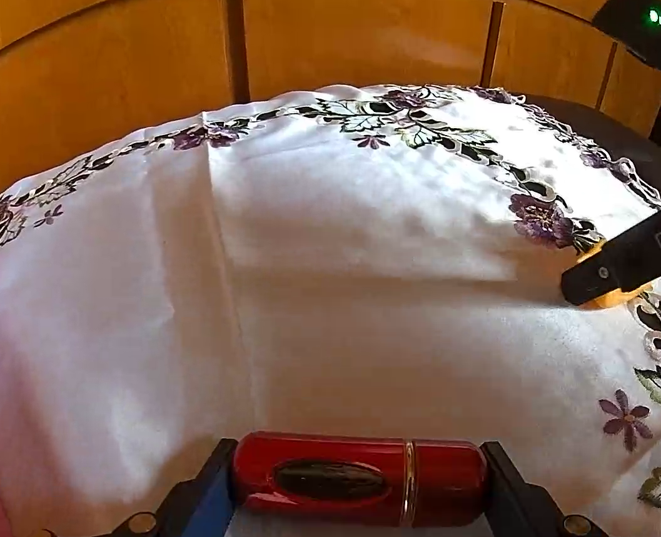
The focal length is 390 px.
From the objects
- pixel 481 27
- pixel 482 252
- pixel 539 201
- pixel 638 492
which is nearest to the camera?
pixel 638 492

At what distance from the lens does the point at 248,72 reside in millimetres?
429

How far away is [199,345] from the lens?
15.0cm

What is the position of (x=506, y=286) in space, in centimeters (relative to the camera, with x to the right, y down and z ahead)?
(8.8, 0.6, 17.9)

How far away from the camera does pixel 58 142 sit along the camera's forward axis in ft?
1.20

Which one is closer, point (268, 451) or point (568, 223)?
point (268, 451)

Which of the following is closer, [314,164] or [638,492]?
[638,492]

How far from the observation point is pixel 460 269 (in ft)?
0.62

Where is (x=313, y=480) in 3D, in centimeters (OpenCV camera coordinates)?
(-0.5, 5.4, 8.9)

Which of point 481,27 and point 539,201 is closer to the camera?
point 539,201

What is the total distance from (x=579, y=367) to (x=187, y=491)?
6.26 inches

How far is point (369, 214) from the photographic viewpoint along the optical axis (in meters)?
0.23

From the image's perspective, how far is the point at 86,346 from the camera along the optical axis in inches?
5.83

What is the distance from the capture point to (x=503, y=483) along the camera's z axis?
7.7cm

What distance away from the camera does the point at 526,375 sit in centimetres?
13.8

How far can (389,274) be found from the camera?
0.18 m

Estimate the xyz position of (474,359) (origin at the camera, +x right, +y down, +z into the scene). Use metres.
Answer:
(0.059, 0.036, 0.145)

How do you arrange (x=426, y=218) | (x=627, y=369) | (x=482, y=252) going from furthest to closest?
1. (x=426, y=218)
2. (x=482, y=252)
3. (x=627, y=369)

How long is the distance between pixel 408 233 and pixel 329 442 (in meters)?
0.14

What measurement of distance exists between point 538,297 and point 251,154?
227mm

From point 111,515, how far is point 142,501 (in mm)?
13

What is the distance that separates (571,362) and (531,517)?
0.10m

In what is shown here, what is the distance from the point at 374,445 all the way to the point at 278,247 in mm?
125
